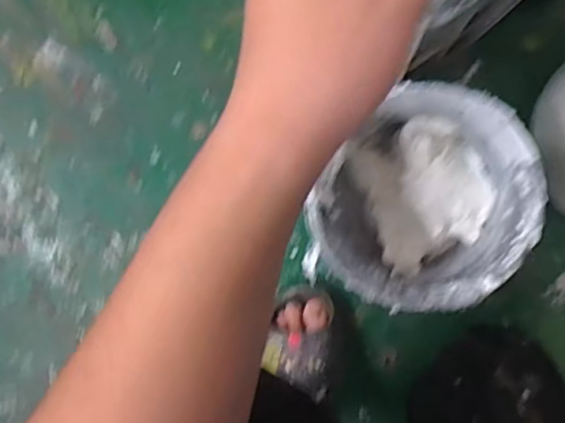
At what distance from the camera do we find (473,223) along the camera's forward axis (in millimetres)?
625

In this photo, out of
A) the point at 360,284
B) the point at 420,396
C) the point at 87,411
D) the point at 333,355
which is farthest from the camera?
the point at 333,355

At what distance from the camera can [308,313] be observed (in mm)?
696

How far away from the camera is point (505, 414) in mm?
503

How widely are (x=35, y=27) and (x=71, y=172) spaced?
231mm

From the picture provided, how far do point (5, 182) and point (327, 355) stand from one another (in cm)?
58.2

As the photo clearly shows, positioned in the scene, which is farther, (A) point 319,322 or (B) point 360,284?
(A) point 319,322

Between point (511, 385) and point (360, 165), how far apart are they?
0.316m

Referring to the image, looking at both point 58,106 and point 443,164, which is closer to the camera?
point 443,164

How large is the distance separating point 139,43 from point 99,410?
2.255 feet

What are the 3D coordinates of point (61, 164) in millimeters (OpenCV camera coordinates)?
(-342, -72, 791)

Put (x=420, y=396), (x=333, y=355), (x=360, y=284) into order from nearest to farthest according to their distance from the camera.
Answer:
(x=360, y=284)
(x=420, y=396)
(x=333, y=355)

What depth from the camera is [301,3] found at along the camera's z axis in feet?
0.612

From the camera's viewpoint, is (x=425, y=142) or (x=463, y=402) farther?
(x=425, y=142)

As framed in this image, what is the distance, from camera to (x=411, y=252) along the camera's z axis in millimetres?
632

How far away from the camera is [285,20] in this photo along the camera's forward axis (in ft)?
0.621

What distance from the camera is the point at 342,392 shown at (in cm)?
68.9

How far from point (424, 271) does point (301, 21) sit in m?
0.507

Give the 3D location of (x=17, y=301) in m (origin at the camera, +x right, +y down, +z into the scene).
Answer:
(-0.432, 0.147, 0.837)

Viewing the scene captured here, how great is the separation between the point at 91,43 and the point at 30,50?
0.367 ft

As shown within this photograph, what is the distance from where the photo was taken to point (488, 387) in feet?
1.744

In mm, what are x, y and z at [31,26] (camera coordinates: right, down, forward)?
(-389, -287, 794)

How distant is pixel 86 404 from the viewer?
186 mm
